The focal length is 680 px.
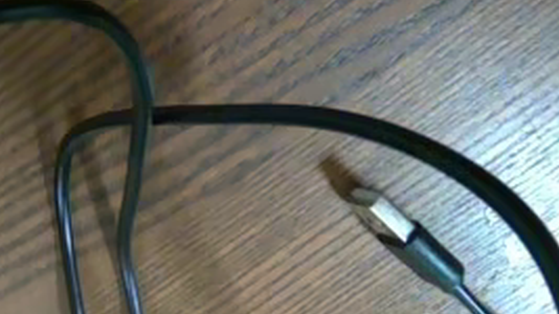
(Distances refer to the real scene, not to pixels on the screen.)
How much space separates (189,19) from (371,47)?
41 mm

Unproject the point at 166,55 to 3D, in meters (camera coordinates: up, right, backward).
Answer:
(0.023, -0.026, -0.150)

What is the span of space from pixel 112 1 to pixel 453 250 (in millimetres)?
101

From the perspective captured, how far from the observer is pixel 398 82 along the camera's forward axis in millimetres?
159

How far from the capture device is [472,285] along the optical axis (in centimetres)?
17.8

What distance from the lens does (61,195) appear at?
155mm

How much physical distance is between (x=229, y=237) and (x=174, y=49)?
48 mm

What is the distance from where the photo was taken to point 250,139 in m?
0.159

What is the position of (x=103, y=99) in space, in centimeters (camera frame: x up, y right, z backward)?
(1.3, -4.0, -15.1)

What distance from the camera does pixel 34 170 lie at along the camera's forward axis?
15.4 centimetres

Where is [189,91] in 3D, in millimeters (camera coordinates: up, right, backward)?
(15, -21, -153)

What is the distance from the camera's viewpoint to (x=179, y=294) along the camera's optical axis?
0.169 meters

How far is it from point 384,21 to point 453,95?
0.024 m

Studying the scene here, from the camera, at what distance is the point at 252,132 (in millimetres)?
158

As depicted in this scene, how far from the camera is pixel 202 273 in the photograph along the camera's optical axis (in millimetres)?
168

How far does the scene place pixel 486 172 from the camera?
16.8cm

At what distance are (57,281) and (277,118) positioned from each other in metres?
0.067

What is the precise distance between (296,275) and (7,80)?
83mm
